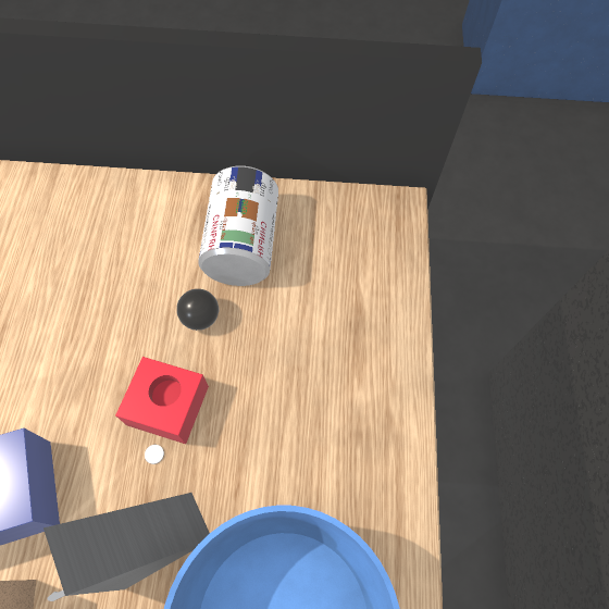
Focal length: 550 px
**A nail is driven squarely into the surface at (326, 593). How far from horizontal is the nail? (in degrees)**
90

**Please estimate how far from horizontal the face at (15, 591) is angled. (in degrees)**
90

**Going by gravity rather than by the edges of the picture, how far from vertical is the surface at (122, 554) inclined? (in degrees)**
31

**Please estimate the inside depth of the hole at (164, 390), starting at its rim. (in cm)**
1.5

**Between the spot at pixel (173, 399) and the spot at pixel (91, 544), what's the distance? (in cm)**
15.7

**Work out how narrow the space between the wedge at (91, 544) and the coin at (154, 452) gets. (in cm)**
3.9

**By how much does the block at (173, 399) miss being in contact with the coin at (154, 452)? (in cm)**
0.8

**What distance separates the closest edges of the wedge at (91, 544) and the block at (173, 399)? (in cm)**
4.5

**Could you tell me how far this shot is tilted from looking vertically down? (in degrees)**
26

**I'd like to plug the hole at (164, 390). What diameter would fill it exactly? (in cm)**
3.0

